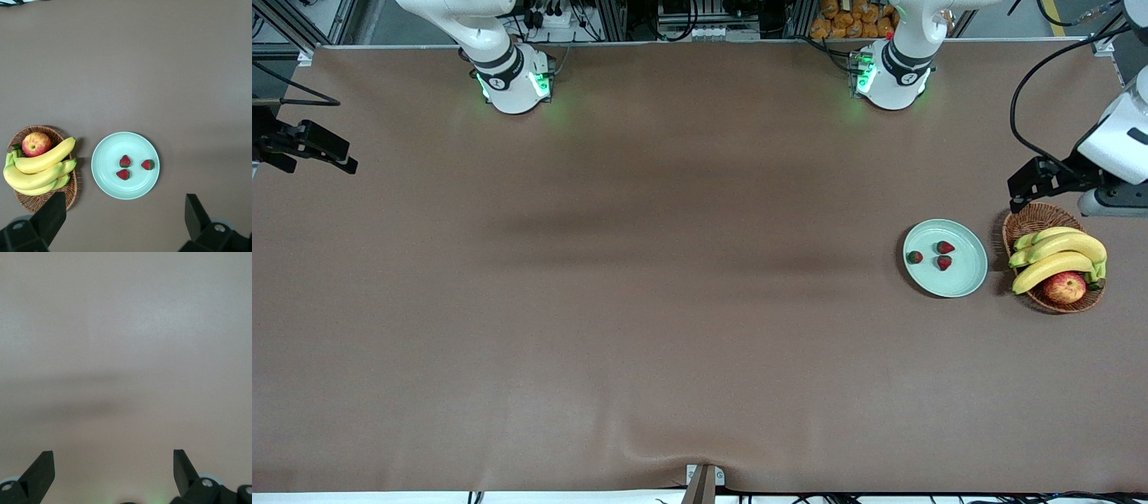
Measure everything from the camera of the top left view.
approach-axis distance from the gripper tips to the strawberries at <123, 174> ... 40.7 centimeters
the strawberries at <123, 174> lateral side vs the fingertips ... left
